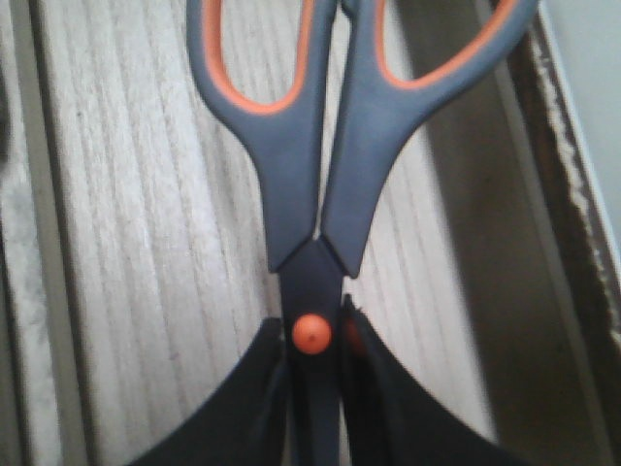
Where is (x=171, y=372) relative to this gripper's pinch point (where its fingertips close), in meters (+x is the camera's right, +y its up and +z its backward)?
(-0.051, -0.022, -0.054)

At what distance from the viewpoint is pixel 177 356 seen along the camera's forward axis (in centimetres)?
17.2

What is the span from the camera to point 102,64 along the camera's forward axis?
0.601 feet

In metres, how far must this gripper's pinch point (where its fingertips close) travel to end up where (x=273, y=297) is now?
0.073

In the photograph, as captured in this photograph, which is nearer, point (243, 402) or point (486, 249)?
point (243, 402)

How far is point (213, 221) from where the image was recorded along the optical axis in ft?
0.608

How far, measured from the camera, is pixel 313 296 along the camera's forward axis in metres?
0.102

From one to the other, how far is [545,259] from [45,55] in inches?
9.16

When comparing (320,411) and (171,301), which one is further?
(171,301)

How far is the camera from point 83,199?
0.171 metres

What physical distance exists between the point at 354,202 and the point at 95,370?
0.117 metres

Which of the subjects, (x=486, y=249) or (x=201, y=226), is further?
(x=486, y=249)

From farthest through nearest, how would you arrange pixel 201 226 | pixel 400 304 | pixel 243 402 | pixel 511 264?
1. pixel 511 264
2. pixel 400 304
3. pixel 201 226
4. pixel 243 402

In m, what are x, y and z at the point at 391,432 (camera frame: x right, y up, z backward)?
(0.012, -0.030, -0.068)

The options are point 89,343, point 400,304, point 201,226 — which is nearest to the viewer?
point 89,343

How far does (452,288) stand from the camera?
21.5cm

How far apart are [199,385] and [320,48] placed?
13.0 centimetres

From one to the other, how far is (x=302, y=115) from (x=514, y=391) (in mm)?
179

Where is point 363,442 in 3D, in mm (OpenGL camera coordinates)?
(10, -38, -84)

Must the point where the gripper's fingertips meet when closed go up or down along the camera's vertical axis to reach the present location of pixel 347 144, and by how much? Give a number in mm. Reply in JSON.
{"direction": "up", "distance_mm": 47}

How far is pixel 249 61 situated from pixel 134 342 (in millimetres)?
121

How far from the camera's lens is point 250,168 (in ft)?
0.635

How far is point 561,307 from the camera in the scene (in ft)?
0.757

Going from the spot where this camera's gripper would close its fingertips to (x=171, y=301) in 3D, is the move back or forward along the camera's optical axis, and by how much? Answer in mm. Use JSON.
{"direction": "forward", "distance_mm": 59}

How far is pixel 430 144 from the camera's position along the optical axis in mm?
226

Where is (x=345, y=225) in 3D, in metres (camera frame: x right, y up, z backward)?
(0.008, -0.001, -0.097)

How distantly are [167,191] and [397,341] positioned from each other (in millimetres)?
112
